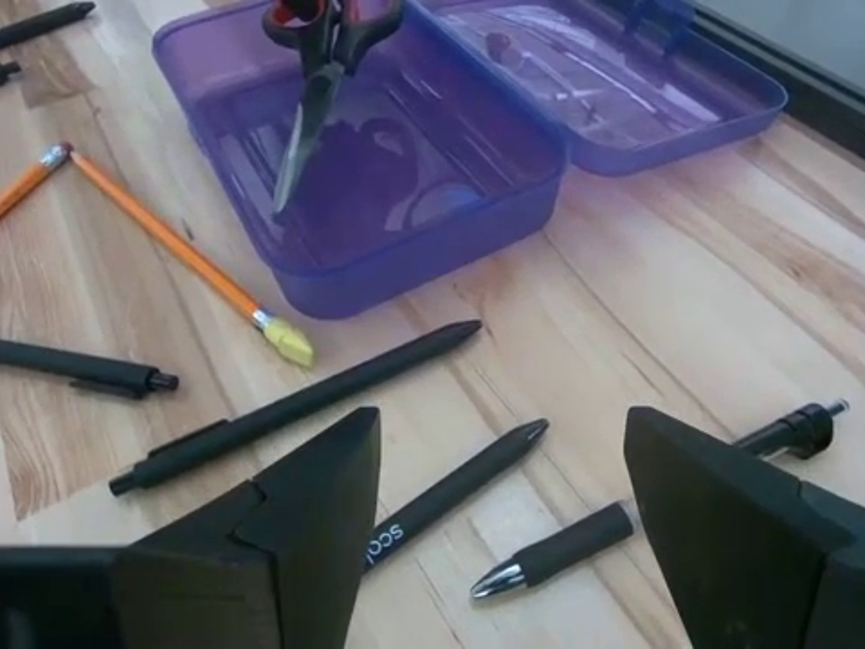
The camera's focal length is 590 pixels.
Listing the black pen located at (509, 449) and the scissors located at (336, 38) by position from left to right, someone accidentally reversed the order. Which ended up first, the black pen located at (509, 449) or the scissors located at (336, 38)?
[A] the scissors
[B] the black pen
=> [B]
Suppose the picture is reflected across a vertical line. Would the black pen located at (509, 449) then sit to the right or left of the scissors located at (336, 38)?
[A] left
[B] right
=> [A]
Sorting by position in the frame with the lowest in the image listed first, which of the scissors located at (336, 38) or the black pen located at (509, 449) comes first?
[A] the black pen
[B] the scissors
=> [A]
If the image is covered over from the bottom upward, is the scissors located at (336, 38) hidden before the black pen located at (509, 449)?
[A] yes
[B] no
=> [B]
